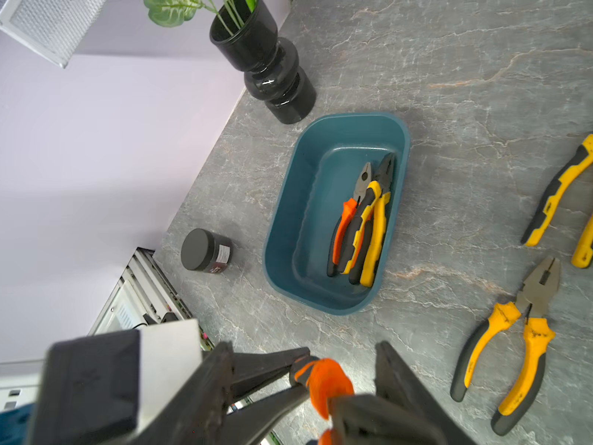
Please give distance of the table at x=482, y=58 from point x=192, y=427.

18.7 inches

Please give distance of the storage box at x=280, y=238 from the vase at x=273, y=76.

9.4 inches

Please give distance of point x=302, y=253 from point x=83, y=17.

15.6 inches

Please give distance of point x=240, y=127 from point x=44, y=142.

13.7 inches

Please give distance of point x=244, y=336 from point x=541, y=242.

15.8 inches

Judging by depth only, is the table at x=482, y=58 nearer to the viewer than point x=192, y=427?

no

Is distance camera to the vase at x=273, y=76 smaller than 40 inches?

yes

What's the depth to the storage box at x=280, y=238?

14.3 inches

